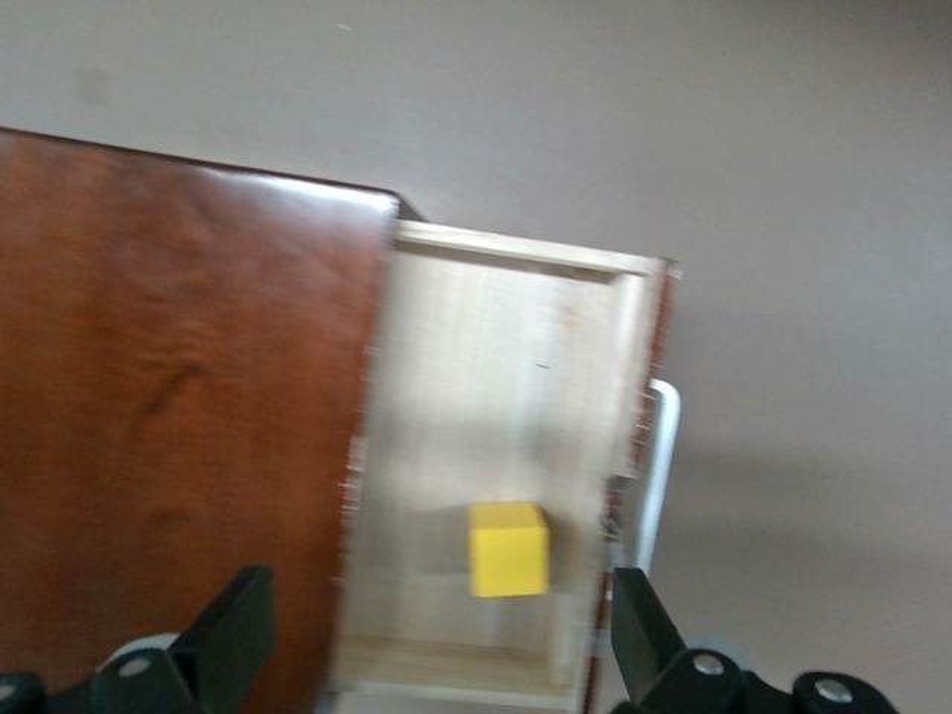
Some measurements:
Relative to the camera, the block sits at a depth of 15.5 inches.
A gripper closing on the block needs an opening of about 2.2 inches.
